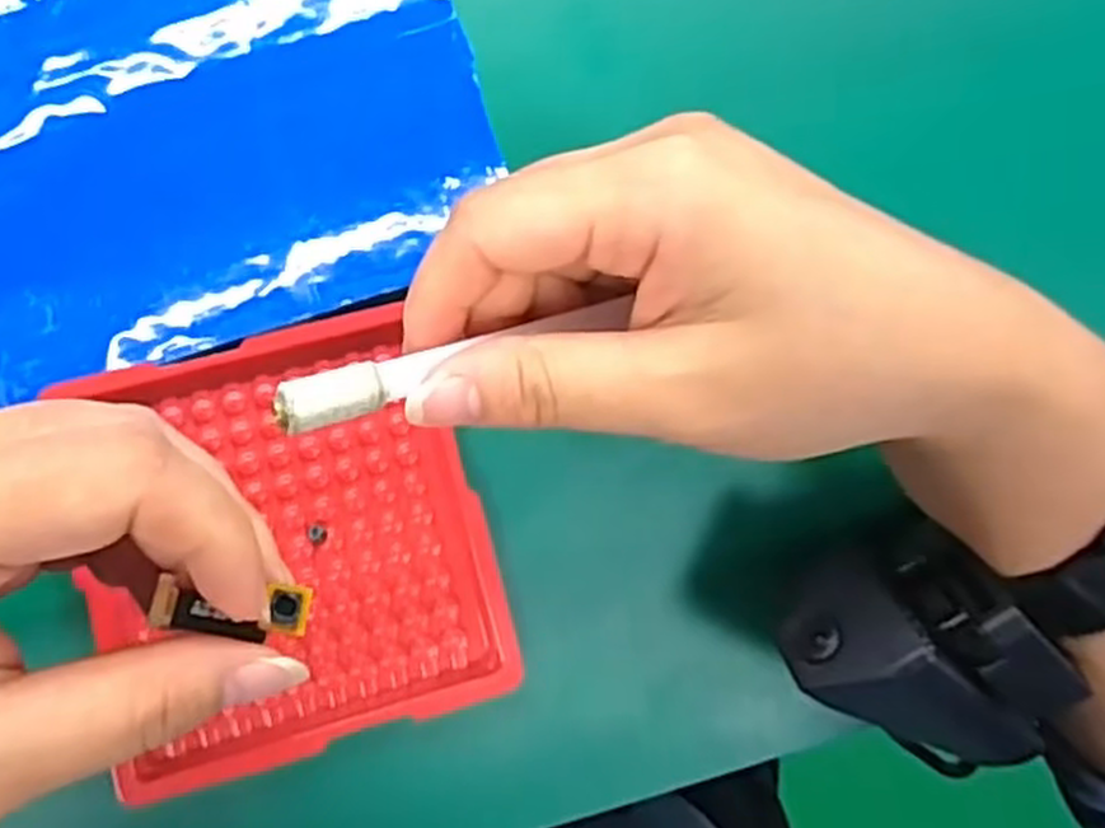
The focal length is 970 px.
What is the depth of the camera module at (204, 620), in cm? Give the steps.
Endpoints: (148, 603), (310, 616)
Physical size ≈ 3.0 cm
Size in pixels = √((310 - 148)² + (616 - 603)²) = 163 px
Depth = focal length × physical size / size in pixels = 970 × 3.0 / 163 = 17.9 cm
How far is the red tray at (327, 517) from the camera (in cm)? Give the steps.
Endpoints: (216, 352), (318, 754)
Physical size ≈ 10.4 cm
Size in pixels = √((318 - 216)² + (754 - 352)²) = 415 px
Depth = focal length × physical size / size in pixels = 970 × 10.4 / 415 = 24.3 cm
